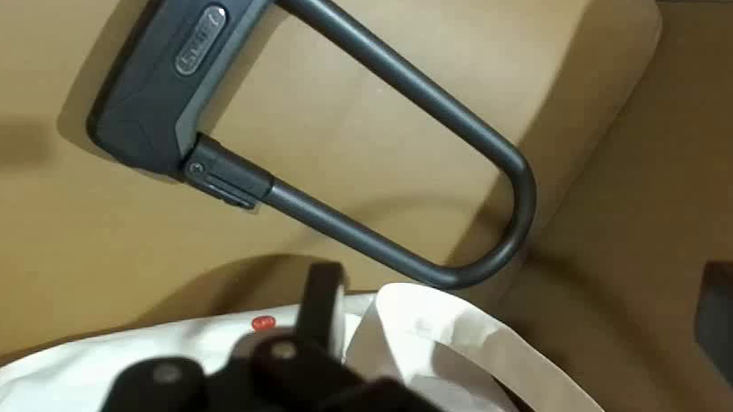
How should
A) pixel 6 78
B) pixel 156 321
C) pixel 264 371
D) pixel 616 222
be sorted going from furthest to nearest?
pixel 616 222
pixel 156 321
pixel 6 78
pixel 264 371

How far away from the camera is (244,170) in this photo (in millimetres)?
353

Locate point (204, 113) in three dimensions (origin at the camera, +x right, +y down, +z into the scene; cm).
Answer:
(-8.4, -4.8, 35.0)

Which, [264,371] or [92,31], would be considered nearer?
[264,371]

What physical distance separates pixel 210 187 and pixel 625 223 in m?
0.28

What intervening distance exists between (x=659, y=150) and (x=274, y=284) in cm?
27.4

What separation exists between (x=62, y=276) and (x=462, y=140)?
24.5cm

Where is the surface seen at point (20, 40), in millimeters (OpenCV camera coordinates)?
(-158, -76, 313)

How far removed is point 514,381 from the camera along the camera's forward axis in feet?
1.11

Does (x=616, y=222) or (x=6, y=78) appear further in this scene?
(x=616, y=222)

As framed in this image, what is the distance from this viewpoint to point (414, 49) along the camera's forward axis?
0.38m

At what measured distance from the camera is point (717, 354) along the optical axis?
14.7 cm

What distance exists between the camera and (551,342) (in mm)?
463

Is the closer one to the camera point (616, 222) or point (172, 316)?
point (172, 316)

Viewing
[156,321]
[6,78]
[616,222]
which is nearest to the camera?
[6,78]

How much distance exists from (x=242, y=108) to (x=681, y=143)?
28.6cm

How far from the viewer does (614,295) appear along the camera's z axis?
43.2 cm

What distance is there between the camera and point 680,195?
417mm

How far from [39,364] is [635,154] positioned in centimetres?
39.6

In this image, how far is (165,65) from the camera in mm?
312

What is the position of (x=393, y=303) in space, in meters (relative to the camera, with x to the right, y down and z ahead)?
(0.015, 0.052, 0.351)

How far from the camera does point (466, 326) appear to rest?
0.37 meters

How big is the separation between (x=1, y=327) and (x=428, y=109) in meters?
0.26
